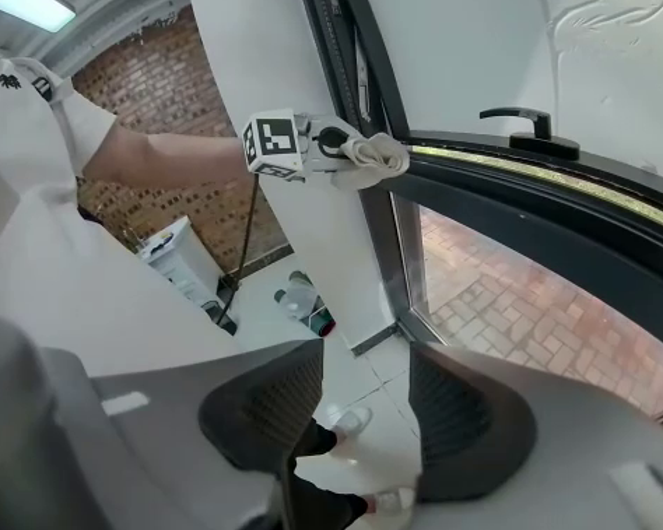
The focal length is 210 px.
(1) Distance of the spot at (300, 167) from the lens?
1. 0.274 m
2. 0.129 m
Solution: 1. 0.274 m
(2) what depth is the spot at (319, 77) at
1. 0.876 m
2. 0.093 m
3. 0.415 m
4. 0.197 m
Solution: 3. 0.415 m
(3) I'd like the distance from the camera to the spot at (255, 62).
1. 0.648 m
2. 0.361 m
Solution: 2. 0.361 m
(4) How much further from the lens than the spot at (546, 252) is the spot at (307, 311)?
1. 1.094 m
2. 0.615 m
Solution: 1. 1.094 m
